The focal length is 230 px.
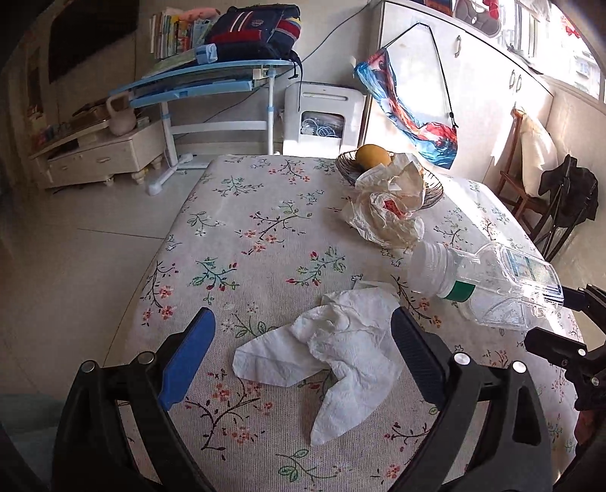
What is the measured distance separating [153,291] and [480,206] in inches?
16.74

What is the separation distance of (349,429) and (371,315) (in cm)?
8.0

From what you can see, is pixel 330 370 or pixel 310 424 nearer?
pixel 310 424

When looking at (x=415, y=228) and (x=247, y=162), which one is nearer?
(x=415, y=228)

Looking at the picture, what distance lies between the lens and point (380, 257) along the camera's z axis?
199mm

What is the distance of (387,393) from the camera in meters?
0.116

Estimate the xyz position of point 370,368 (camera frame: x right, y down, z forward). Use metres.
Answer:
(0.043, 0.077, 0.127)

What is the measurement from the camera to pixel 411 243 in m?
0.195

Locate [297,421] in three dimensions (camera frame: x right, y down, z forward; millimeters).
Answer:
(-2, 97, 103)

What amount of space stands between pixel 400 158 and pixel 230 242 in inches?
7.35

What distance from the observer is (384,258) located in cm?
19.7

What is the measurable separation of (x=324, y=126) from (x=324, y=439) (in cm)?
112.4

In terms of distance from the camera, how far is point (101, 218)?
863mm

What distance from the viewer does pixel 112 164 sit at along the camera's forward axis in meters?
0.946

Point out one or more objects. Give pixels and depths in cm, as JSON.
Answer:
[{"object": "crumpled tissue", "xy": [333, 352], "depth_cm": 12.6}]

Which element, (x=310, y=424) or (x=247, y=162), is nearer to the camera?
(x=310, y=424)

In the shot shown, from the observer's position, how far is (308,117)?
97.0 cm

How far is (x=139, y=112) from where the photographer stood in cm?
95.5
